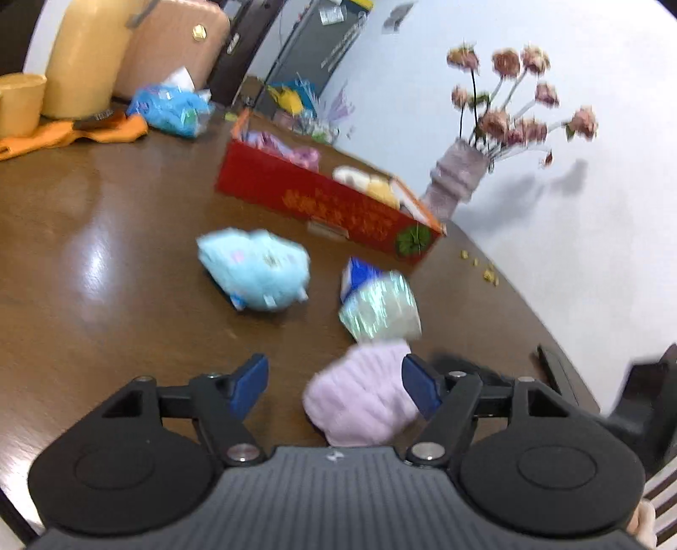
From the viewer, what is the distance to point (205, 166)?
0.395m

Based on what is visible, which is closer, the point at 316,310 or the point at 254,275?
the point at 254,275

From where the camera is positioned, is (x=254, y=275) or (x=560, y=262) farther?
(x=560, y=262)

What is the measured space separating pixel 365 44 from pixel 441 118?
5.427 ft

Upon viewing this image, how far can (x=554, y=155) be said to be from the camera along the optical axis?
2.371ft

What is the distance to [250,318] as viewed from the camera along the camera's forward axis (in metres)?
0.233

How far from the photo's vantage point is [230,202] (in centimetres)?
35.3

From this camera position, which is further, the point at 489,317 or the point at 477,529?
the point at 489,317

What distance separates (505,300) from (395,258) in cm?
34.4

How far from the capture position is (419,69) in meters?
1.434

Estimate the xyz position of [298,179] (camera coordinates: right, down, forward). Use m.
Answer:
(-0.046, -0.124, 0.366)

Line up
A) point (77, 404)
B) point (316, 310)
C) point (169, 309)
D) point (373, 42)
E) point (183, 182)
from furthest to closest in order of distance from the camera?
point (373, 42)
point (183, 182)
point (316, 310)
point (169, 309)
point (77, 404)

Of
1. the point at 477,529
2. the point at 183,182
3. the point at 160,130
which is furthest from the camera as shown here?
the point at 160,130

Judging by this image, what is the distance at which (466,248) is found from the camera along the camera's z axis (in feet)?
2.650

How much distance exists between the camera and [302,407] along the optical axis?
0.194m

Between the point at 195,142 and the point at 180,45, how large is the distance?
0.223 metres

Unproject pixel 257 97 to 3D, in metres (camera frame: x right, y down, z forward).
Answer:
(-0.812, -1.884, 2.764)

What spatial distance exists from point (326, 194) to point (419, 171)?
41.83 inches

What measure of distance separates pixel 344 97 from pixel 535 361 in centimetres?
241.3

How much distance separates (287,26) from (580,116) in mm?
4512

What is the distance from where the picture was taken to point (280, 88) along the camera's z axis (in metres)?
2.525

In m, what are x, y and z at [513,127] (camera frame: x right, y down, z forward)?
(0.437, -0.385, 0.626)

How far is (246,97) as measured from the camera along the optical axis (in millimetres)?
3481
